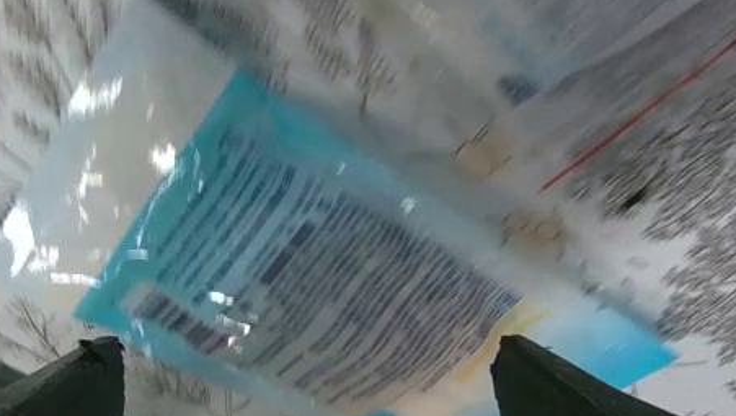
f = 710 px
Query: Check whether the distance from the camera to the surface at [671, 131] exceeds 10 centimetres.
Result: yep
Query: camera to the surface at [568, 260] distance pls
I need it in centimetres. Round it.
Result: 20 centimetres from the camera.
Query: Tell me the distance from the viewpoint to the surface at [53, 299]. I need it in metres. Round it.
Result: It's roughly 0.21 metres from the lens.
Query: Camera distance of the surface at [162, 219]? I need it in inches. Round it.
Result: The surface at [162, 219] sits about 7 inches away.
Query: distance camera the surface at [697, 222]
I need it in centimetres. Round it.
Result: Looks like 19 centimetres.
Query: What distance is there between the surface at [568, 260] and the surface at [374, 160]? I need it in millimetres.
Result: Approximately 63 millimetres.
